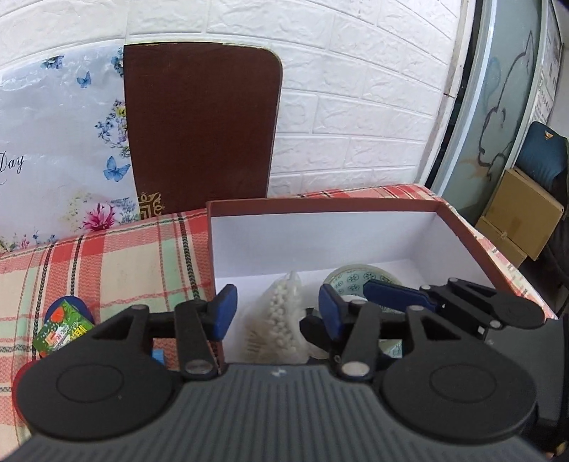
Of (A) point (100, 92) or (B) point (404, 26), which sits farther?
(B) point (404, 26)

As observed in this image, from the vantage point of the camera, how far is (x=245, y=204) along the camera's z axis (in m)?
0.222

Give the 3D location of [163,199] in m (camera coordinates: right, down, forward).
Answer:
(-0.157, -0.040, 0.345)

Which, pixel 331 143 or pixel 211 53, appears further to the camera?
pixel 331 143

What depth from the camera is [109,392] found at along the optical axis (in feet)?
0.147

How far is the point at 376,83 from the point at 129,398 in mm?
526

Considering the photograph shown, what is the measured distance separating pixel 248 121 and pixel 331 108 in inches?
6.32

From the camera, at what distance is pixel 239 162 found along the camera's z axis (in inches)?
14.49

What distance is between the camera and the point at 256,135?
356mm

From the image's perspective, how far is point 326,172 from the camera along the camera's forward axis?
492 millimetres

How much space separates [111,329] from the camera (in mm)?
74

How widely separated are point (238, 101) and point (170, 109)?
0.289 feet

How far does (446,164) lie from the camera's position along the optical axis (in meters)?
0.654

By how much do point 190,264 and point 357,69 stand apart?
0.400 m

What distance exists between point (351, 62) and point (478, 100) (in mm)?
535

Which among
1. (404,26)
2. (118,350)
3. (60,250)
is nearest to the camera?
(118,350)

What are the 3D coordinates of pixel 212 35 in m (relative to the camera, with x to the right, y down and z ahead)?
(-0.080, -0.240, 0.259)

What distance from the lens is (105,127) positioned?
248 millimetres

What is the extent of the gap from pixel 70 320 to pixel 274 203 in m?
0.211

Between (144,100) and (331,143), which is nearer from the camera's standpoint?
(144,100)

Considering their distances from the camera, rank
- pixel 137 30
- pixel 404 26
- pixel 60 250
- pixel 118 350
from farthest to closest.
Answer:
pixel 404 26, pixel 60 250, pixel 137 30, pixel 118 350

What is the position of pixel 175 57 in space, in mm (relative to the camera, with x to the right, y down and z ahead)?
(-117, -197, 243)

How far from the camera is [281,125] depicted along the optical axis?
1.279 feet
